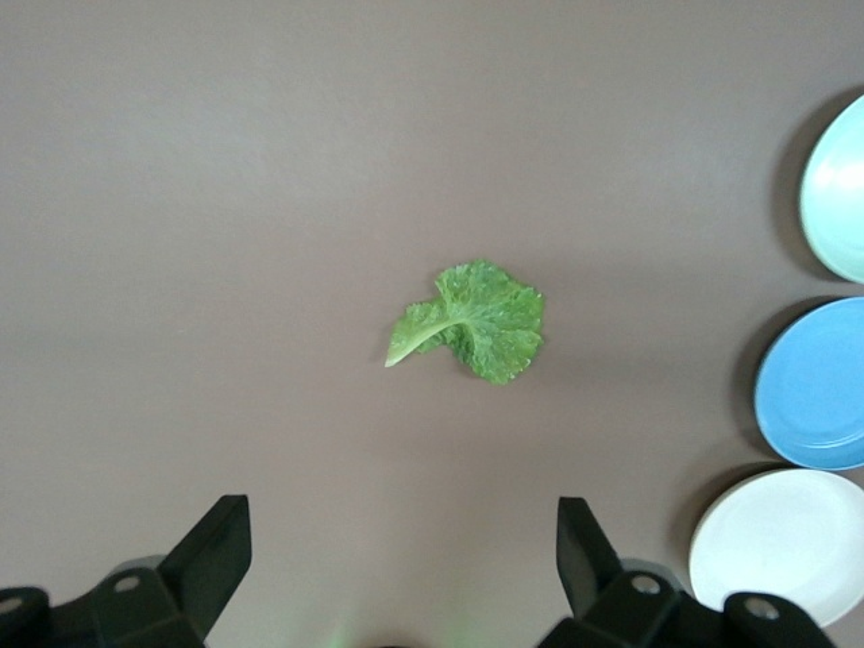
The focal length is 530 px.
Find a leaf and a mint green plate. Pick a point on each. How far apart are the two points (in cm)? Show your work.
Leaf: pixel (488, 316), depth ≈ 52.8 cm
Mint green plate: pixel (832, 185), depth ≈ 52.2 cm
Difference in the image plane ≈ 37.1 cm
Depth difference = 52.8 - 52.2 = 0.6 cm
Straight-line distance = sqrt(difference in the image plane^2 + depth difference^2) = sqrt(37.1^2 + 0.6^2) = 37.1 cm
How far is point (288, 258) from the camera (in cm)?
53.5
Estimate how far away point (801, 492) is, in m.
0.606
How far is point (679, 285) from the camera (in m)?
0.552
